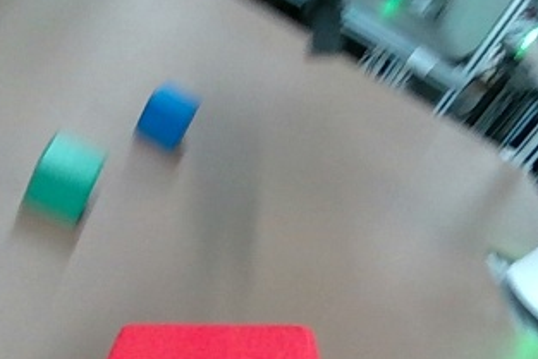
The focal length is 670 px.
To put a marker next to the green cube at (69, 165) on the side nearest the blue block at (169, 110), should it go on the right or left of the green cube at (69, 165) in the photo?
right

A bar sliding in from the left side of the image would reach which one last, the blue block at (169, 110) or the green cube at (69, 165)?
the blue block

